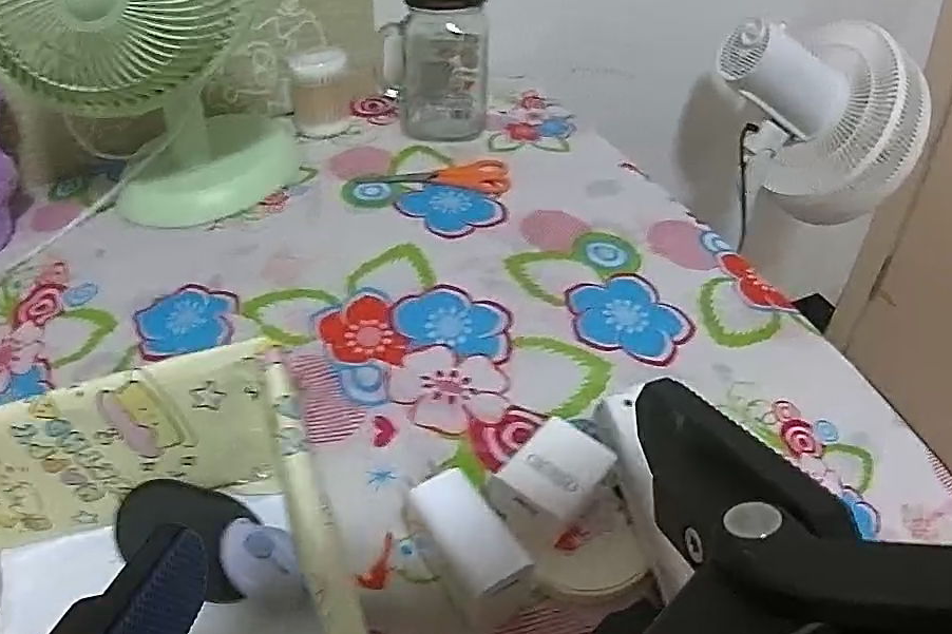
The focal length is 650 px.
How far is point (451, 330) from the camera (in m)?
0.395
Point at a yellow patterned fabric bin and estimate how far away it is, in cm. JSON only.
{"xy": [49, 465], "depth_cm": 24.2}
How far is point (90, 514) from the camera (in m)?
0.269
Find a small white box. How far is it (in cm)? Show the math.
Position in the image: (553, 475)
Edge pixels: (520, 449), (585, 510)
Apparent span = sqrt((585 - 520)**2 + (510 - 449)**2) = 89 px
True span ~ 4.1 cm
Distance = focal length * true span / apparent span = 650 * 4.1 / 89 = 29.9 cm
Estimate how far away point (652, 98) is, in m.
0.808
